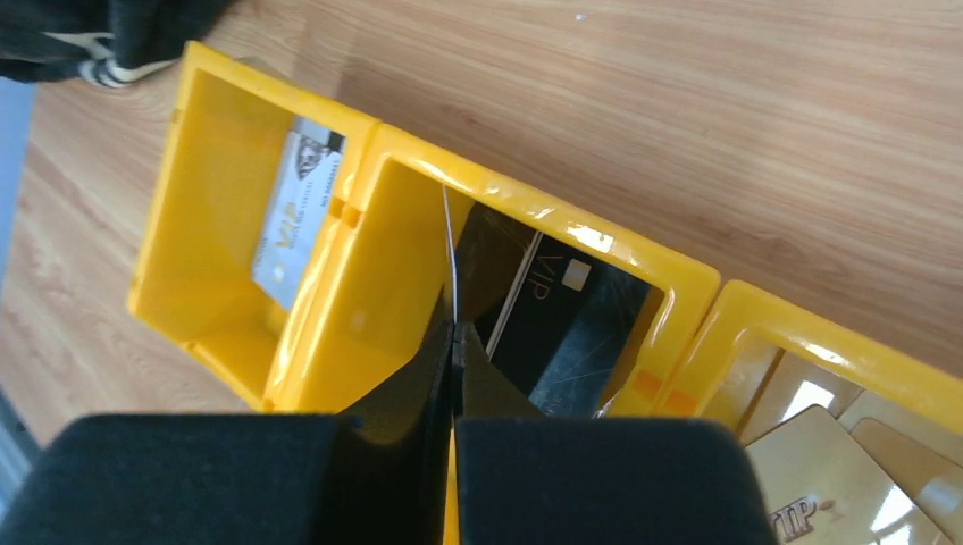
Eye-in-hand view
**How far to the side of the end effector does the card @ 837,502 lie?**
right: 12.5 centimeters

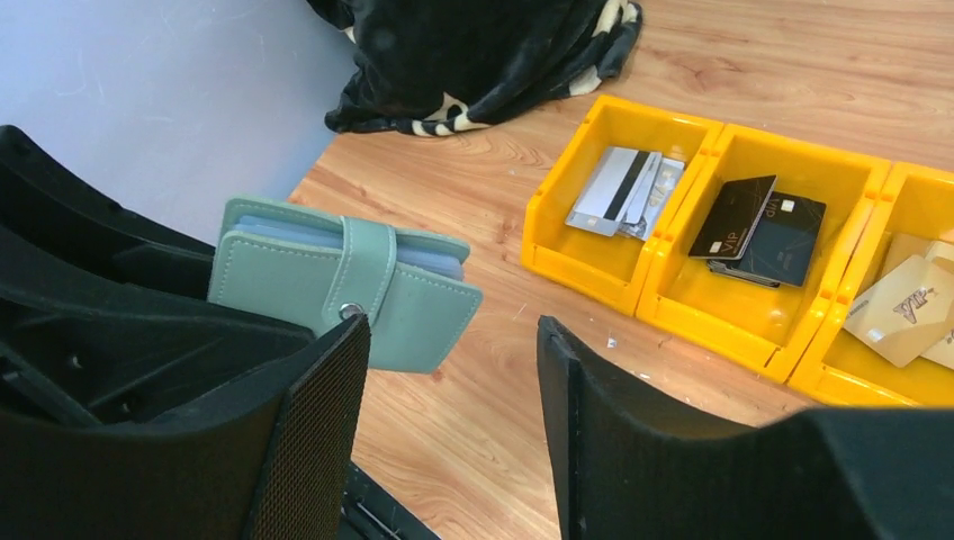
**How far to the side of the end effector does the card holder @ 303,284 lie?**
left: 5.9 centimeters

